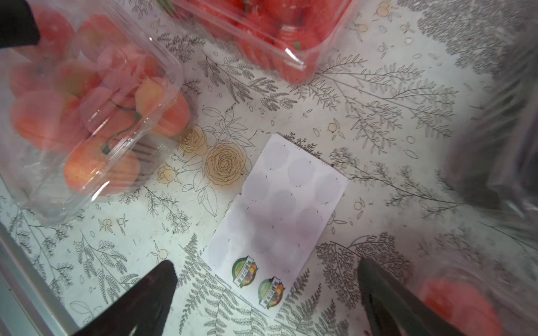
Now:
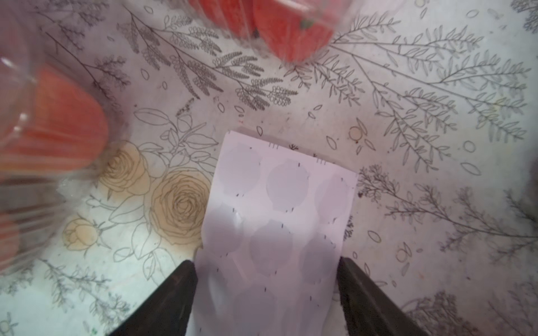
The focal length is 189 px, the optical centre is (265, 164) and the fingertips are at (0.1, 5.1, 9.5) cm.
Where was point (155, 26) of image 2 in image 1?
[218, 63]
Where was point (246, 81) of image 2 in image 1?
[267, 94]
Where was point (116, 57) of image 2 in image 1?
[196, 79]
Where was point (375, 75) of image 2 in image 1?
[348, 93]
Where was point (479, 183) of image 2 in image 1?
[416, 164]
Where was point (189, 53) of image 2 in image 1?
[235, 77]
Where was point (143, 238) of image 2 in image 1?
[200, 179]
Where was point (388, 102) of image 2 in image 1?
[355, 109]
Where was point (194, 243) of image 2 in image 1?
[228, 185]
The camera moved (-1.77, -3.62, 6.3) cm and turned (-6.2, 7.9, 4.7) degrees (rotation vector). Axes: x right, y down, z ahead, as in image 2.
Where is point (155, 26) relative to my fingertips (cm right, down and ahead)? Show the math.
In image 1: (218, 63)
Lens distortion: small
Corrected for the turn = (218, 63) rotated by (6.2, -7.9, -4.7) degrees = (175, 35)
Disparity in x = 175 - 155 = 20 px
Pixels from centre = 175 - 265 = -90 px
Depth = (focal length · move right - pixels from centre · move ahead) / disparity = (189 · (-1.77) - (-90) · 6.3) / 20 = (-334.53 - (-567)) / 20 = 232.47 / 20 = 11.6 cm
Right of the camera ≈ -6.8 cm
Down from the camera ≈ -7.9 cm
Offset = (right, down, depth) - fingertips = (-6.8, -7.9, 11.6) - (0.1, 5.1, 9.5) = (-6.9, -13.0, 2.1) cm
Would closing now pinch that exact spot? no
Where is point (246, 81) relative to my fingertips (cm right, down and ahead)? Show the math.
In image 1: (267, 94)
Lens distortion: small
Corrected for the turn = (267, 94) rotated by (6.2, -7.9, -4.7) degrees = (233, 70)
Disparity in x = 233 - 246 = -13 px
Pixels from centre = 233 - 265 = -32 px
Depth = (focal length · move right - pixels from centre · move ahead) / disparity = (189 · (-1.77) - (-32) · 6.3) / (-13) = (-334.53 - (-201.6)) / (-13) = -132.93 / (-13) = 10.2 cm
Right of the camera ≈ -1.1 cm
Down from the camera ≈ -4.2 cm
Offset = (right, down, depth) - fingertips = (-1.1, -4.2, 10.2) - (0.1, 5.1, 9.5) = (-1.2, -9.3, 0.7) cm
Would closing now pinch that exact spot? no
